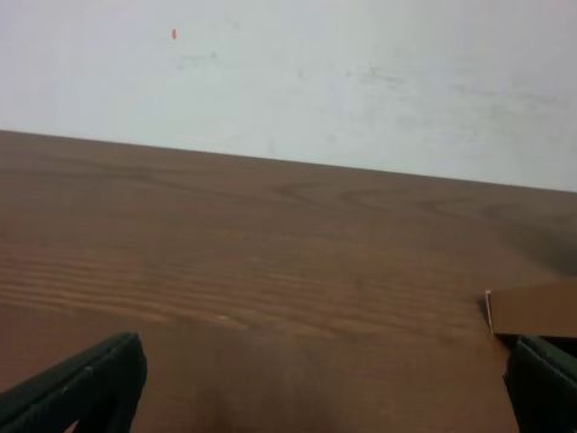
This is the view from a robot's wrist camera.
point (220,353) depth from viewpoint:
0.300 m
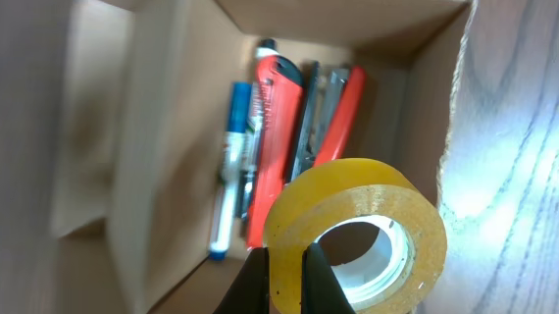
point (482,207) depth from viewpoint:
0.237 m
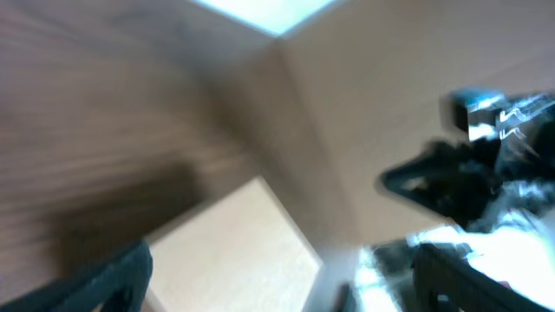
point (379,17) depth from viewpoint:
0.853 m
